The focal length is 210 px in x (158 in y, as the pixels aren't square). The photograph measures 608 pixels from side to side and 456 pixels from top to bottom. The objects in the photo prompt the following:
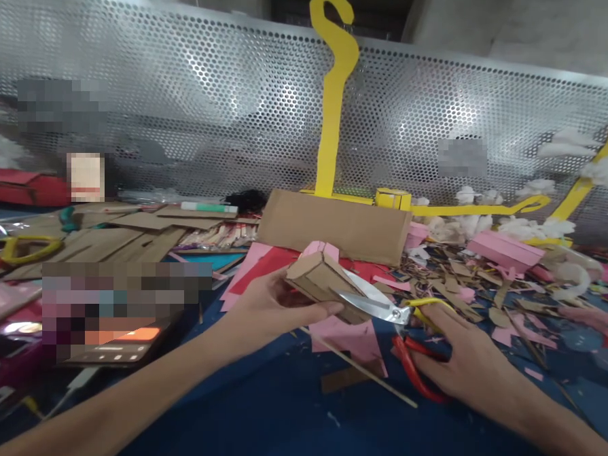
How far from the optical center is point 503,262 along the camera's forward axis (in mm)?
387

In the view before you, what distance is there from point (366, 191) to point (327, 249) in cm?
25.0

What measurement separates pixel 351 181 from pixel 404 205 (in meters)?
0.157

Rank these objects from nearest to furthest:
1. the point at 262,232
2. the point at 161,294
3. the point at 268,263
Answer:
the point at 161,294 < the point at 268,263 < the point at 262,232

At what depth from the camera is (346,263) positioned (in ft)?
1.383

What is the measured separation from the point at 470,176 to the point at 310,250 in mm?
472

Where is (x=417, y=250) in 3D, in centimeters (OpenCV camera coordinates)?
(26.7, 7.0, 46.3)

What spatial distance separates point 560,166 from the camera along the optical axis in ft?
1.364

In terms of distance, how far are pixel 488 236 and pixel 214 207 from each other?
662mm

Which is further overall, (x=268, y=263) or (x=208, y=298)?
(x=268, y=263)

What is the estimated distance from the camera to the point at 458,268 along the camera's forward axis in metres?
0.397

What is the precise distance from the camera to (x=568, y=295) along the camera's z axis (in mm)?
328

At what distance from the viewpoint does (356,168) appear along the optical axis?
51.4 cm

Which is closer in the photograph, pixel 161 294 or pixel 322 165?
pixel 161 294

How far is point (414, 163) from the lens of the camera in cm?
47.7

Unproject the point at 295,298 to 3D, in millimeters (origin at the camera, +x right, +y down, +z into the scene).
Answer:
(-8, 109, 256)

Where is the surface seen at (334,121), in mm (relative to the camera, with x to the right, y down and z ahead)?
(61, -271, 406)

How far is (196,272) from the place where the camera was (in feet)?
1.129

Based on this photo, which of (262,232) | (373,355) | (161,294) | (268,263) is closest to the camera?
(373,355)

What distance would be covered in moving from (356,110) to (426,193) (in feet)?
0.987

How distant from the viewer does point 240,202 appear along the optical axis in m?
0.605

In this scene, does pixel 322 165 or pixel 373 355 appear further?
pixel 322 165

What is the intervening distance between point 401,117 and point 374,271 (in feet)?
1.420
